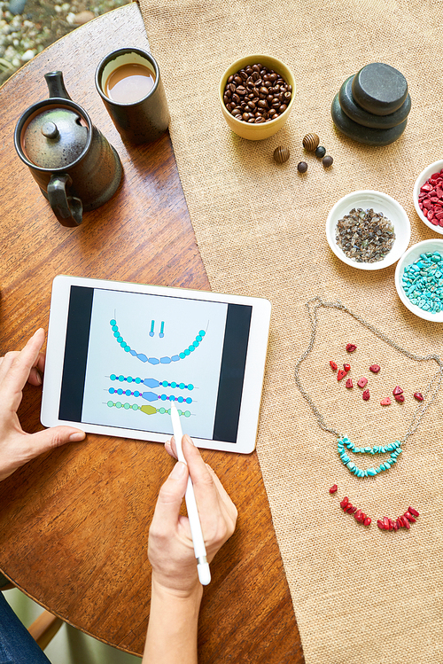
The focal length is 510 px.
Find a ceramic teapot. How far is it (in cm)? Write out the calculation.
Position in the image: (67, 153)
Endpoints: (44, 75), (90, 208)
Apparent size = √((90 - 44)² + (208 - 75)²) = 141 px
Physical size ≈ 13.7 cm
Depth = focal length × physical size / apparent size = 510 × 13.7 / 141 = 49.6 cm
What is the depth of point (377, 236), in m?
0.585
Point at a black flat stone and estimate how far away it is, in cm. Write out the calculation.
Position in the image: (362, 130)
Endpoints: (330, 113), (395, 140)
Apparent size = √((395 - 330)² + (140 - 113)²) = 70 px
Physical size ≈ 8.1 cm
Depth = focal length × physical size / apparent size = 510 × 8.1 / 70 = 59.0 cm
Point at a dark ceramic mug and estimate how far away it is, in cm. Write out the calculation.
Position in the image: (140, 110)
Endpoints: (117, 49), (150, 142)
Apparent size = √((150 - 117)² + (142 - 49)²) = 99 px
Physical size ≈ 10.5 cm
Depth = focal length × physical size / apparent size = 510 × 10.5 / 99 = 54.1 cm
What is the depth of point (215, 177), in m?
0.599
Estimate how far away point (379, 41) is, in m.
0.615
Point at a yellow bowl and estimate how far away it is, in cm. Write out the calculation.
Position in the image: (262, 126)
Endpoints: (252, 140), (262, 55)
Apparent size = √((262 - 252)² + (140 - 55)²) = 86 px
Physical size ≈ 9.5 cm
Depth = focal length × physical size / apparent size = 510 × 9.5 / 86 = 56.3 cm
